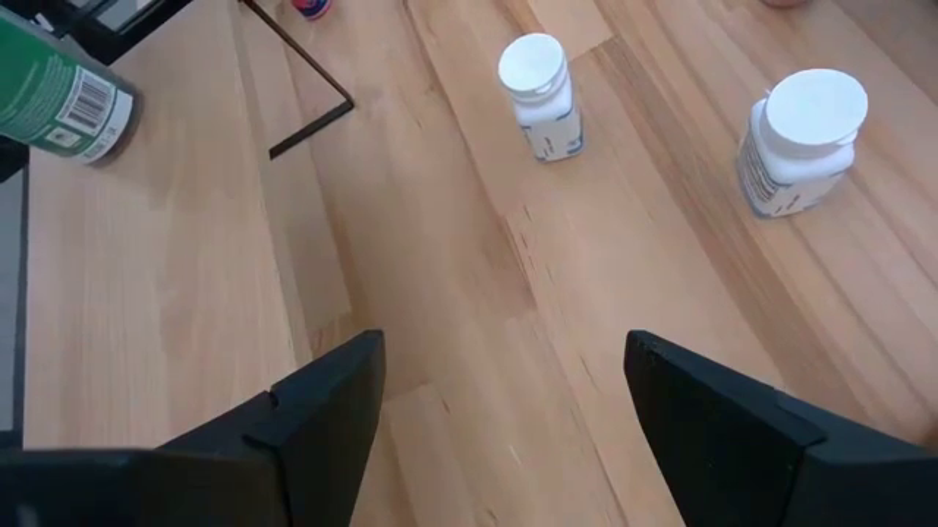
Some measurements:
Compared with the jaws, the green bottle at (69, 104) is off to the left.
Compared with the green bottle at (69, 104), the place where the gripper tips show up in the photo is lower.
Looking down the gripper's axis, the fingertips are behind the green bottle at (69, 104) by 0.189 m.
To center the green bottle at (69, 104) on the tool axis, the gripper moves 0.238 m left and 0.048 m up.
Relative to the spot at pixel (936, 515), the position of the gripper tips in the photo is higher.
